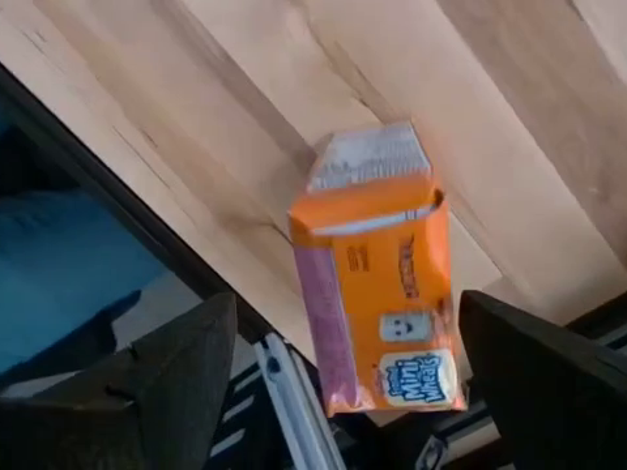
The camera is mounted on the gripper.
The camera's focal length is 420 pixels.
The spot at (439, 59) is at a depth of 20.1 cm.
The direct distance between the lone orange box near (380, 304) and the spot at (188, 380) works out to 5.5 cm.
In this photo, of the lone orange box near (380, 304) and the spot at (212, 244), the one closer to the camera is the lone orange box near (380, 304).
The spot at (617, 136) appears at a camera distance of 20.6 cm.
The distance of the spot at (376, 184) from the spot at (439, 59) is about 12.0 cm.
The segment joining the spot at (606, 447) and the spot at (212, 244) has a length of 22.2 cm.
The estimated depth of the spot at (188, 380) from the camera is 7.6 cm.
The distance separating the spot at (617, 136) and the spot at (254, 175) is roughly 18.5 cm.
